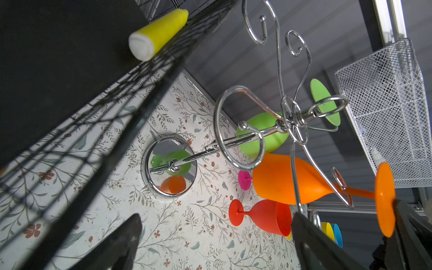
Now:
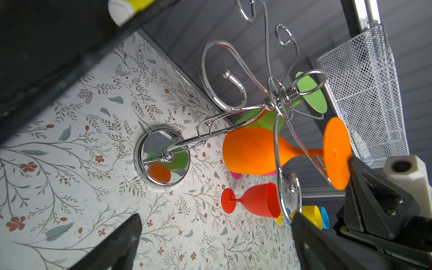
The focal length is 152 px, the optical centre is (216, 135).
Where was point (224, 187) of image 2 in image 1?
[232, 198]
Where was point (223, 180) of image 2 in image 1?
[231, 191]
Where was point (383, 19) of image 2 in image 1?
[410, 33]
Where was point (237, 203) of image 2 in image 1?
[245, 215]
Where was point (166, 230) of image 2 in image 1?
[173, 241]
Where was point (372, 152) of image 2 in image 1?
[393, 171]
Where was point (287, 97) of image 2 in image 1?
[302, 120]
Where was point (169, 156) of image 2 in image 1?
[176, 166]
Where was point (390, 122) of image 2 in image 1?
[416, 139]
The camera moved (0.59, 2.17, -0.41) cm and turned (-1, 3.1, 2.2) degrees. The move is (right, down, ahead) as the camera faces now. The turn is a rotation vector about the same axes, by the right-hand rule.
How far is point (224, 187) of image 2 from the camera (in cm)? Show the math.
In image 1: (232, 198)
Lens distortion: small
Corrected for the turn = (232, 198) rotated by (1, -3.1, -2.2) degrees = (226, 194)
Disparity in y = 194 - 187 = 7 px, too small to triangulate
Estimated depth ~ 52.6 cm
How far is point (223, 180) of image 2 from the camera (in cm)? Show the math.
In image 1: (231, 191)
Lens distortion: small
Corrected for the turn = (231, 191) rotated by (1, -3.1, -2.2) degrees = (225, 187)
Disparity in y = 187 - 180 = 7 px, too small to triangulate
Estimated depth ~ 53.2 cm
